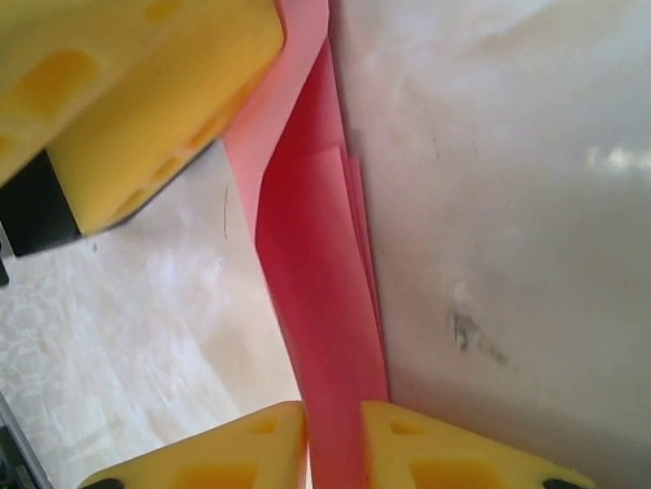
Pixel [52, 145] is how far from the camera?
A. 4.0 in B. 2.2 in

A. 4.0 in

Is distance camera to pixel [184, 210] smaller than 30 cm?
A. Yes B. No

A. Yes

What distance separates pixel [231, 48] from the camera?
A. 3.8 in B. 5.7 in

A. 3.8 in

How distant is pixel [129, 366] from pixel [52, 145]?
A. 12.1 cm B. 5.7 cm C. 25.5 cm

A. 12.1 cm

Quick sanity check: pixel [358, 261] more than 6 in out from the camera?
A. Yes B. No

B. No

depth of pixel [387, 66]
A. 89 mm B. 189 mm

A. 89 mm

